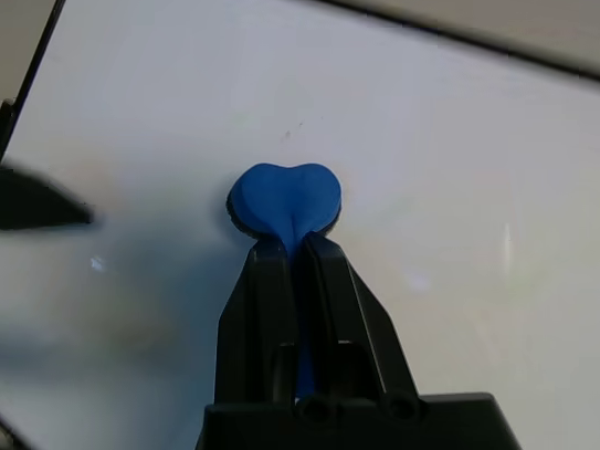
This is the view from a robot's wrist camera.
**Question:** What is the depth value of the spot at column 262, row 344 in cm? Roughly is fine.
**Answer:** 8 cm

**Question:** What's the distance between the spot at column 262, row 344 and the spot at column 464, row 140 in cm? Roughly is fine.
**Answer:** 15 cm

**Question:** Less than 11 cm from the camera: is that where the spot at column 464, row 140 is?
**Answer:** No

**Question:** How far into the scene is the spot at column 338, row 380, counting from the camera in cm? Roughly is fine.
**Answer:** 9 cm

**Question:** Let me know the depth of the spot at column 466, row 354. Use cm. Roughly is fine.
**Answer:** 17 cm

